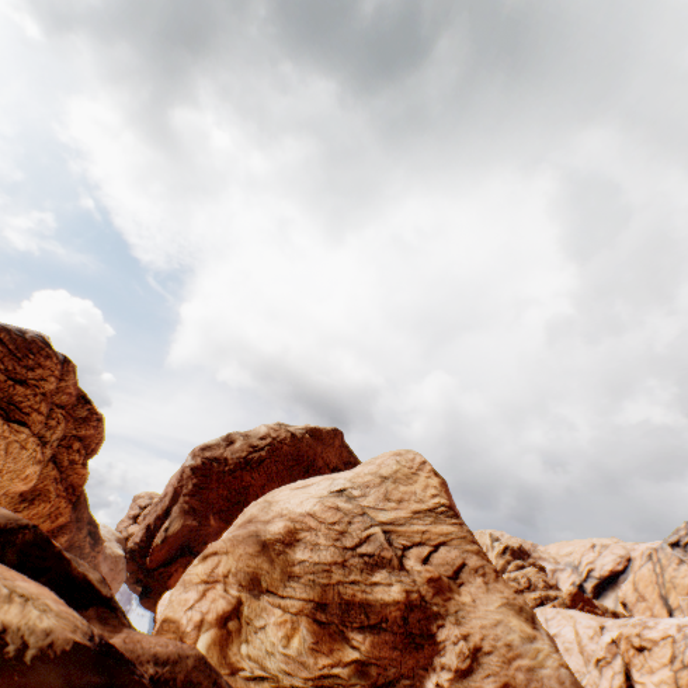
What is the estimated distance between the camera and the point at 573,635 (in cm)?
5617

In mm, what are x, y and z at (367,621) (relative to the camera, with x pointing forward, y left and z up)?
(23998, -1207, -15539)

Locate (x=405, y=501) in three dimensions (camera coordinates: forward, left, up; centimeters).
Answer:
(3414, -455, -1235)

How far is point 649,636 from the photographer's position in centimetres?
4040

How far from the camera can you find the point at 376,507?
33.2 meters

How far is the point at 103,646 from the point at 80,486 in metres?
33.7

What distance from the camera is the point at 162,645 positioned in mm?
5423

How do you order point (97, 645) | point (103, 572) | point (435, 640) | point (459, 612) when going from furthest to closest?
point (103, 572), point (459, 612), point (435, 640), point (97, 645)

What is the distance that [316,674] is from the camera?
72.1 feet

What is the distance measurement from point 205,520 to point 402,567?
26.0 m

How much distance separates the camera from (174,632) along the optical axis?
23.6 meters

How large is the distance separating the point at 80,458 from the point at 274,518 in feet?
46.2

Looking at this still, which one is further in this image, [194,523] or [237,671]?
[194,523]

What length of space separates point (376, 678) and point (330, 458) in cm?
3605

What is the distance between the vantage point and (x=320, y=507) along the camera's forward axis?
30.2m

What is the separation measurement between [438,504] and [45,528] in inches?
1093

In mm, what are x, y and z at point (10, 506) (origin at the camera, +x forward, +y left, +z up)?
(25189, 20405, -9998)

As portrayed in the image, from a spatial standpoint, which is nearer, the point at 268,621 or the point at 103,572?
the point at 268,621

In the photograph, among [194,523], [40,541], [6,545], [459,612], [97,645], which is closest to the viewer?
[97,645]

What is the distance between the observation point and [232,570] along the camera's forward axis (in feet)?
85.8

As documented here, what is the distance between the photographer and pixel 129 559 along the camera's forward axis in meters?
46.2

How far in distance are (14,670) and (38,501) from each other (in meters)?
31.7

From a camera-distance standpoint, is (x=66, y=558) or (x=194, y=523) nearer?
(x=66, y=558)
